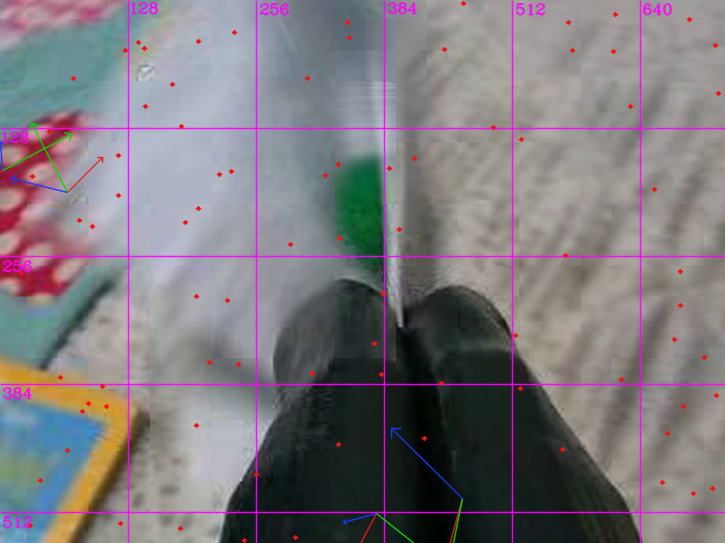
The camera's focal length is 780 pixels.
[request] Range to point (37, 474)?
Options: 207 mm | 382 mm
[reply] 382 mm
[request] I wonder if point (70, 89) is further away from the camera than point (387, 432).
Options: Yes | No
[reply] Yes
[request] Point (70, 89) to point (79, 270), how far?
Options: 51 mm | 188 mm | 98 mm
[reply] 188 mm
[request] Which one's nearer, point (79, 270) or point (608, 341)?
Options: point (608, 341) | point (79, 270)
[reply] point (608, 341)
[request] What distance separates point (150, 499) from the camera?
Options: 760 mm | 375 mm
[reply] 375 mm
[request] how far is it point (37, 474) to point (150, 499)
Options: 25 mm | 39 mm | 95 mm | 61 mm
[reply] 61 mm
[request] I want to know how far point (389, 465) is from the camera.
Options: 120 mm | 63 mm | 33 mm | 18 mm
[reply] 63 mm
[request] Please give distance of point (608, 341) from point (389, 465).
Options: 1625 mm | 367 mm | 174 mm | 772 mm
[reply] 367 mm
